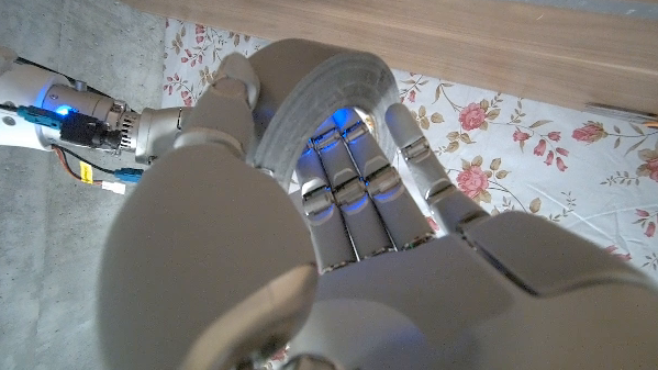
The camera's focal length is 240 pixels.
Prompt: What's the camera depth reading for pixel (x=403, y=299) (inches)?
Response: about 2.2 inches

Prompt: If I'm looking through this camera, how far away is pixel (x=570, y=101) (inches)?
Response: about 15.8 inches

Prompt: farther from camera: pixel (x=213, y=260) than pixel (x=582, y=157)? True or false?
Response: false

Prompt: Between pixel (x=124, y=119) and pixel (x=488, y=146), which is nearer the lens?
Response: pixel (x=124, y=119)

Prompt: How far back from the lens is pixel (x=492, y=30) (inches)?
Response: about 11.3 inches

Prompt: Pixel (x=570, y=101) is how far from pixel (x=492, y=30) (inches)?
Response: about 9.5 inches

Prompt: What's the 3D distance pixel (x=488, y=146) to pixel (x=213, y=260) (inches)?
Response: about 23.3 inches

